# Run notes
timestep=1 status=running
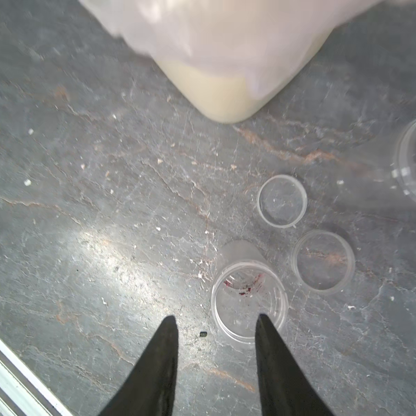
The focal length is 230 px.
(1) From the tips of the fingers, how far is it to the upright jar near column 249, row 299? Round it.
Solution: Approx. 19 cm
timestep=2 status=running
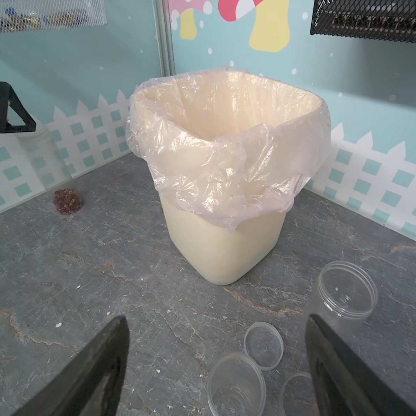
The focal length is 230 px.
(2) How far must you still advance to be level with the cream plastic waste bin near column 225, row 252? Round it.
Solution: Approx. 20 cm
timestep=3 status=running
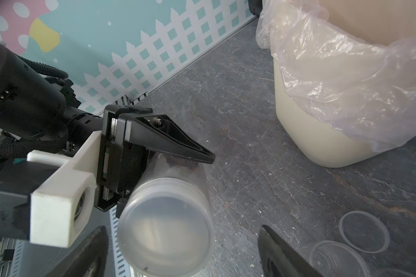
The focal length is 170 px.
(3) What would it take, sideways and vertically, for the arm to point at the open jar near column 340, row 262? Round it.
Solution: Right by 25 cm, then down by 19 cm
